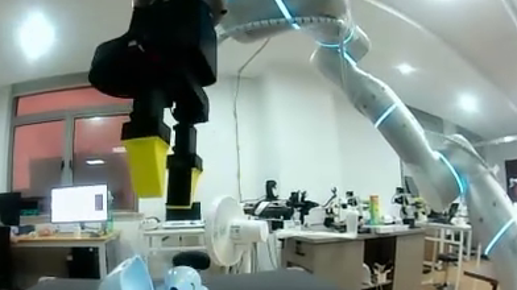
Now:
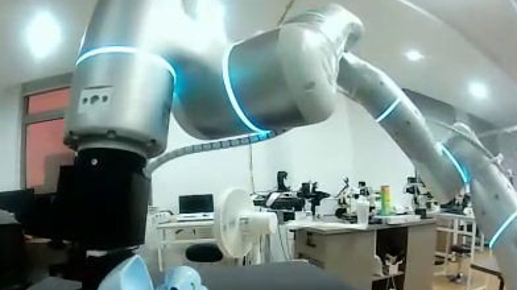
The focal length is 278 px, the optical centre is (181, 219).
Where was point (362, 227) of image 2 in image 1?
[351, 236]
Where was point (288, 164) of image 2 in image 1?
[277, 173]
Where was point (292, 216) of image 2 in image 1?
[280, 225]
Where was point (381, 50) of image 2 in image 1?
[373, 62]
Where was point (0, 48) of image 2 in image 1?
out of view
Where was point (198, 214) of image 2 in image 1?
[185, 221]
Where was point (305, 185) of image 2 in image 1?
[294, 194]
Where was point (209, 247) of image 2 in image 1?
[196, 254]
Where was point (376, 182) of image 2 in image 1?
[364, 192]
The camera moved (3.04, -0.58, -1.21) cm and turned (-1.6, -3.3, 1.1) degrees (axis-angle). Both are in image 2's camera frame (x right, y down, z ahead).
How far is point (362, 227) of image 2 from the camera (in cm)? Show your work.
In image 1: (351, 236)
Lens distortion: too large to triangulate
Estimated depth ≈ 132.4 cm
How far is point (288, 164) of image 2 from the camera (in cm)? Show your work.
In image 1: (277, 173)
Lens distortion: too large to triangulate
Estimated depth ≈ 261.3 cm
